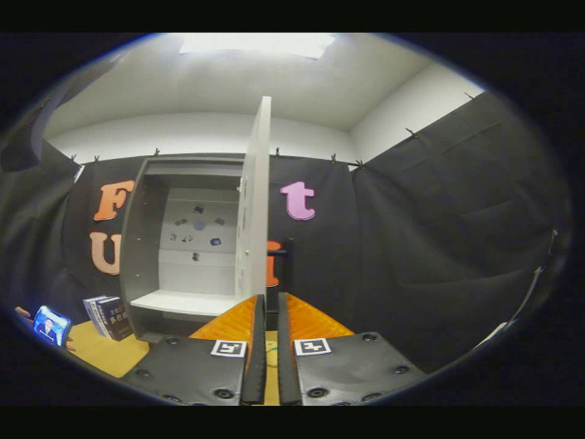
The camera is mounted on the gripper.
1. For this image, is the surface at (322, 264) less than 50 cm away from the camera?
No.
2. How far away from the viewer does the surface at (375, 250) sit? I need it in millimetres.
~1123 mm.
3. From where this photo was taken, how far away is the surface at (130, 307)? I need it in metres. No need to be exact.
~0.46 m.
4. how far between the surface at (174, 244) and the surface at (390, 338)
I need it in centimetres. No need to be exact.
~126 cm.
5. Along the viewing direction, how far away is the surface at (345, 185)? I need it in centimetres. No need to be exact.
~137 cm.
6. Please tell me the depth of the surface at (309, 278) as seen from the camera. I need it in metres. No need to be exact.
~1.08 m.
